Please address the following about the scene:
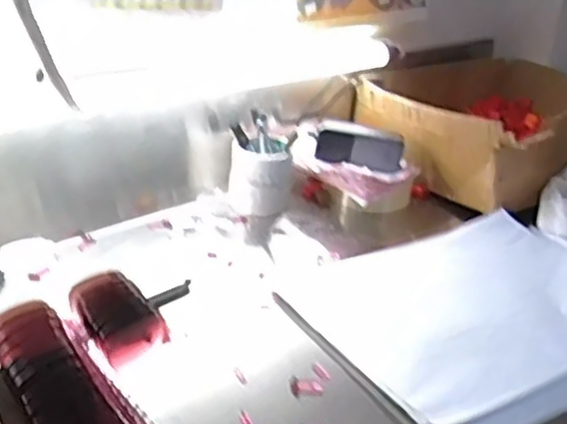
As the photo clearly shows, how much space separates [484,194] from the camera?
3.323ft

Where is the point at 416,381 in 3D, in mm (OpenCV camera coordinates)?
(128, 162, 665)

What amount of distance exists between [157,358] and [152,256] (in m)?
0.20

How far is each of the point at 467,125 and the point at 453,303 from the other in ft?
0.96

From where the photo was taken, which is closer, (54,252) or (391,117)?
(54,252)

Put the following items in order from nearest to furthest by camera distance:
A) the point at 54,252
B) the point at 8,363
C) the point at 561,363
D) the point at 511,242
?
1. the point at 8,363
2. the point at 561,363
3. the point at 54,252
4. the point at 511,242

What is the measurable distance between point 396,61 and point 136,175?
473 millimetres

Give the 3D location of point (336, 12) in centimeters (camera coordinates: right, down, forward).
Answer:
(8.2, -30.5, 105.3)

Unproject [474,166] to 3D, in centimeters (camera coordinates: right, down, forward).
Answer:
(27.6, -6.6, 100.1)

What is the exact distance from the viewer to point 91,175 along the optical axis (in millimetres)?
873

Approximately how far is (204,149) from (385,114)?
0.29 metres

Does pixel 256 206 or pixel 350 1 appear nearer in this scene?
pixel 256 206

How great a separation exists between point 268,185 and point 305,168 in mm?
78

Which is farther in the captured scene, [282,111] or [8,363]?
[282,111]

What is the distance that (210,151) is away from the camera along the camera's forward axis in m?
1.03

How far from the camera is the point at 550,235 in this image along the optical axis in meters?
0.96

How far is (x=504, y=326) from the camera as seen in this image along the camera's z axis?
2.569ft

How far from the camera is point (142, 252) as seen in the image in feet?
2.81

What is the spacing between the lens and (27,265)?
79.8cm

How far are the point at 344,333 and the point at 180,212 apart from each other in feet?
1.07

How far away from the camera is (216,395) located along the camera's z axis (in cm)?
62.9

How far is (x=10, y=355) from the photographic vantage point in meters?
0.52

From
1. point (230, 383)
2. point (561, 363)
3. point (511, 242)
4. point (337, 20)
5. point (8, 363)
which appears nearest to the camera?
point (8, 363)
